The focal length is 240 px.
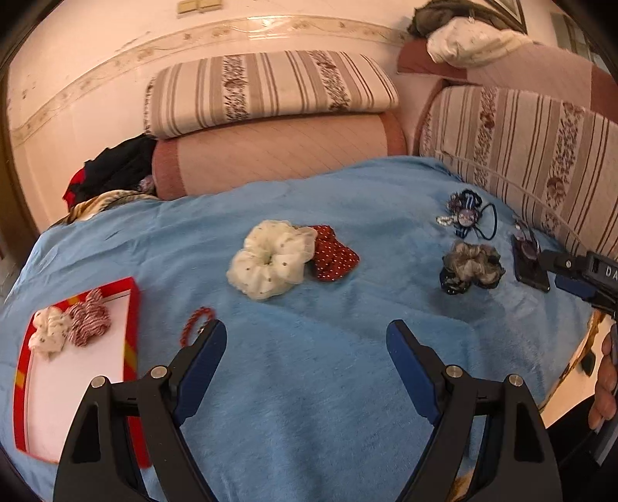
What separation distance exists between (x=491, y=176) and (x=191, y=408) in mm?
716

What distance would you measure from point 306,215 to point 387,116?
536 millimetres

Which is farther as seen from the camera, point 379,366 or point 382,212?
point 382,212

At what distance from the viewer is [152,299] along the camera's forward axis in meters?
0.283

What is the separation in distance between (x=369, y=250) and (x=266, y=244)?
0.153m

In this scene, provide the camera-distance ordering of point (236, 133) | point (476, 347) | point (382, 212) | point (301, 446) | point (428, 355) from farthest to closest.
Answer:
point (236, 133) > point (382, 212) > point (476, 347) > point (301, 446) > point (428, 355)

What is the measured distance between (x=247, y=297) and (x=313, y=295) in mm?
83

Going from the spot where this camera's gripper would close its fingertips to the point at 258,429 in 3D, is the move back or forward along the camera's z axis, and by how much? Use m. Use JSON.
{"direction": "forward", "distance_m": 0.033}

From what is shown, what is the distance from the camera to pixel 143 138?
1.930 ft

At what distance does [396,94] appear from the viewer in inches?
22.39

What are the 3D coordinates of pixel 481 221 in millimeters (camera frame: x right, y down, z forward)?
(368, -81, 401)

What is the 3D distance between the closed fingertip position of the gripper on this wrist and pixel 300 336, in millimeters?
122

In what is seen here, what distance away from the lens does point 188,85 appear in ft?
1.508

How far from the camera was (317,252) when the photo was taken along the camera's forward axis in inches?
11.98

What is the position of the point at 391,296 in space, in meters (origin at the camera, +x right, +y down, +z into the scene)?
(0.103, 0.047, 0.280)

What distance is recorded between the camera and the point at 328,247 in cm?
31.2

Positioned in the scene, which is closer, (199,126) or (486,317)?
(486,317)

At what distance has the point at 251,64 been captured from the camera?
514mm

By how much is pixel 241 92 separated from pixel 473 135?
0.637 metres

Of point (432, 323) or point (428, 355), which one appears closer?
point (428, 355)

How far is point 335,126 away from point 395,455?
724 mm

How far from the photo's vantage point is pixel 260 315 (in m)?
0.268

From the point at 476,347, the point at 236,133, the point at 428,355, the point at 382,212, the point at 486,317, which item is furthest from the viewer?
the point at 236,133

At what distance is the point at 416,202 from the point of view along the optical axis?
0.465 m

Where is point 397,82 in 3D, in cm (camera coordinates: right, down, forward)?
(36.3, -71.6, 71.9)

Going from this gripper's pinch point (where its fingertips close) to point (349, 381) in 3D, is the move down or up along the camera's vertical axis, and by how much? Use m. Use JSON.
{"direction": "down", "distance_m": 0.079}

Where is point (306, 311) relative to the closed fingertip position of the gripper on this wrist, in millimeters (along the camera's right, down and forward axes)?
(-1, 26, 141)
